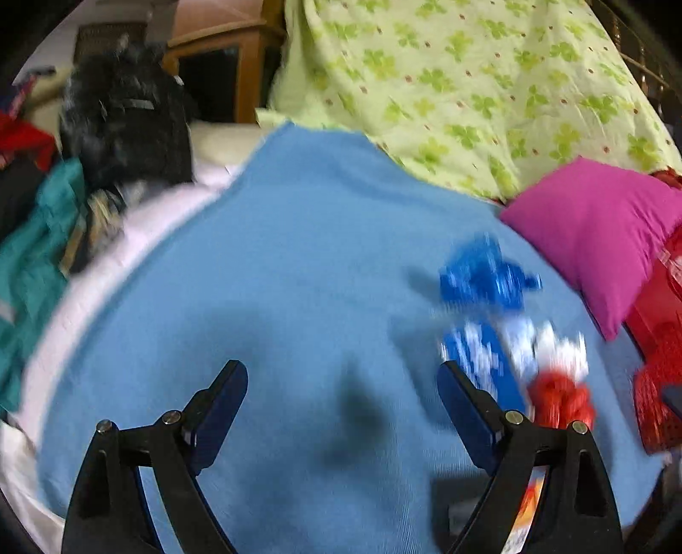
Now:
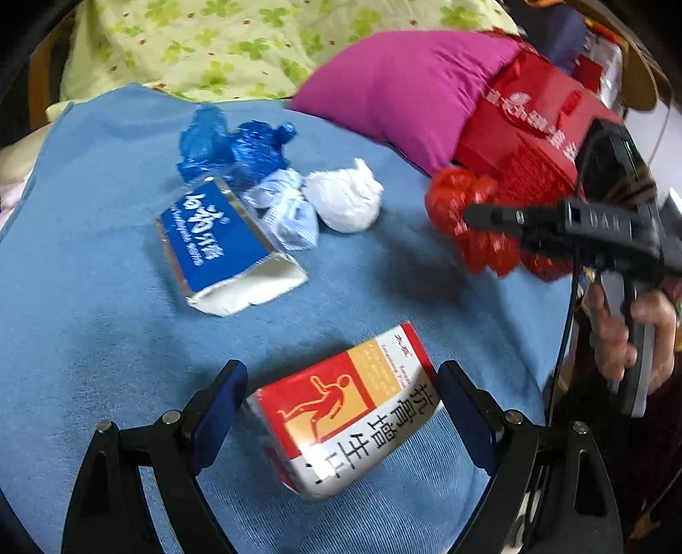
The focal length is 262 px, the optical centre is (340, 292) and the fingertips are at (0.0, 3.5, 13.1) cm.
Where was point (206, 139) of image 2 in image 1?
[470, 262]
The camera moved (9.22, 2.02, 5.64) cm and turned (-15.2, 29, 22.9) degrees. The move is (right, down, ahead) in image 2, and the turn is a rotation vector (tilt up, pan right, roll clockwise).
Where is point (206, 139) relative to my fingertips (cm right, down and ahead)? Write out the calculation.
Same point in image 1: (470, 262)
Lens distortion: too large to triangulate
Depth ≈ 16.5 cm
Right of the camera ≈ -10.8 cm
Down from the camera ≈ -12.4 cm
Offset = (right, down, depth) - fingertips = (-10.8, -12.4, 16.5) - (0.0, 3.5, 13.1) = (-10.8, -15.9, 3.4) cm
Is that point where the fingertips would close? no
